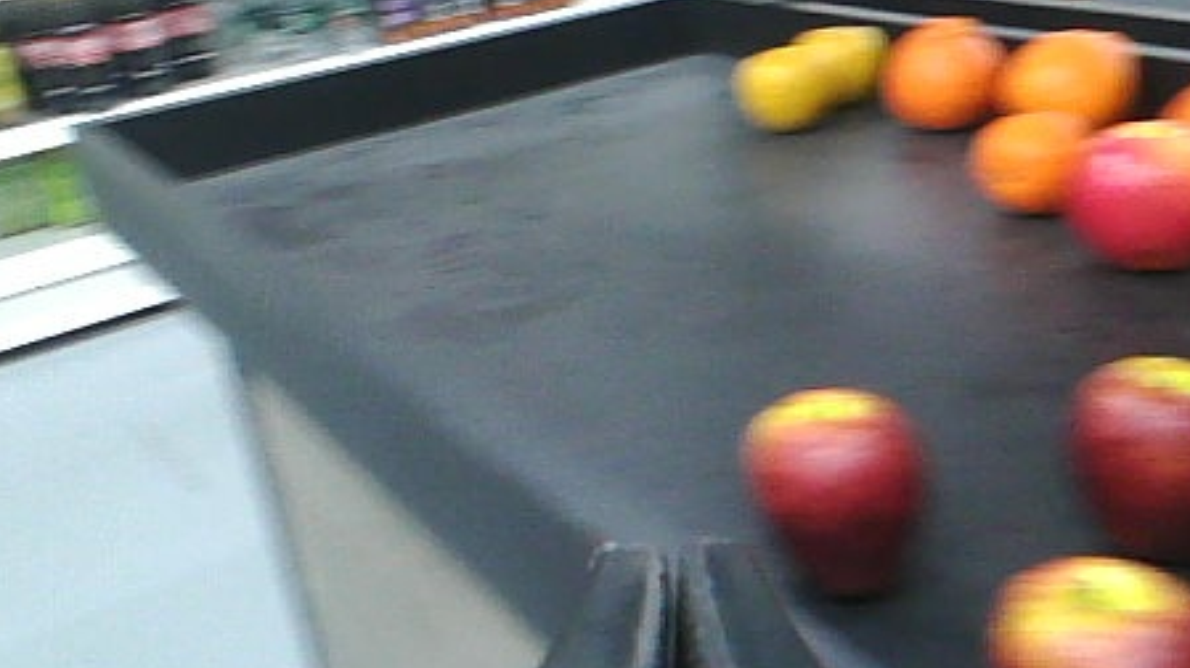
The span of the lemon at 783,91 from edge to edge is 8.4 cm.
